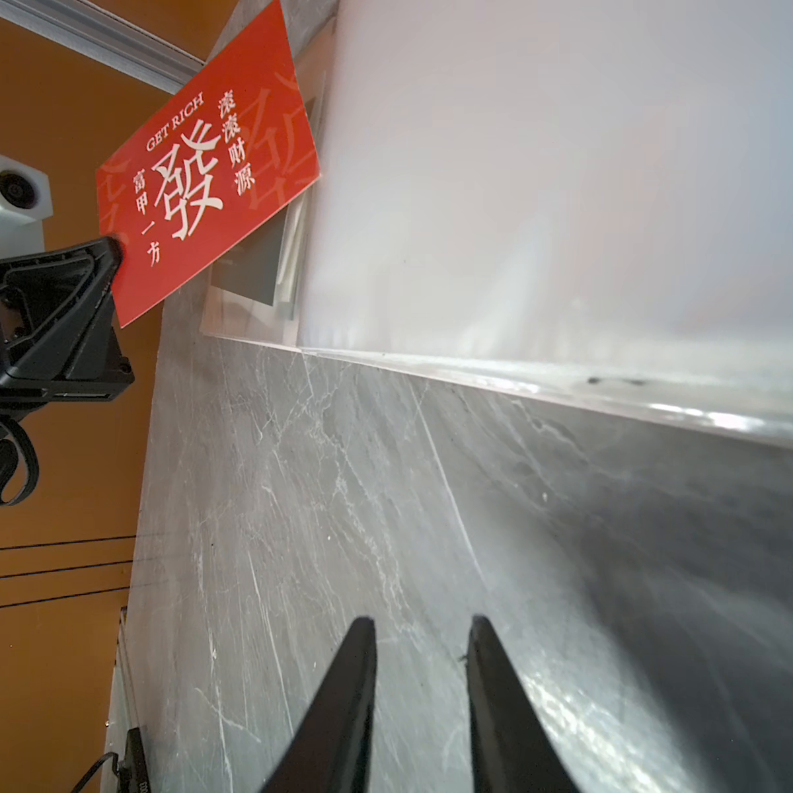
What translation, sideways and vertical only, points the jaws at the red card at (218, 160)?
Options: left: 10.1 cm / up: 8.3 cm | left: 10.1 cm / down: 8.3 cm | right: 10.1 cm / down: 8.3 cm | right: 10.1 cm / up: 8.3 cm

left: 10.1 cm / up: 8.3 cm

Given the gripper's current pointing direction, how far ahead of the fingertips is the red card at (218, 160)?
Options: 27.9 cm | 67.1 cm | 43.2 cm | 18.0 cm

18.0 cm

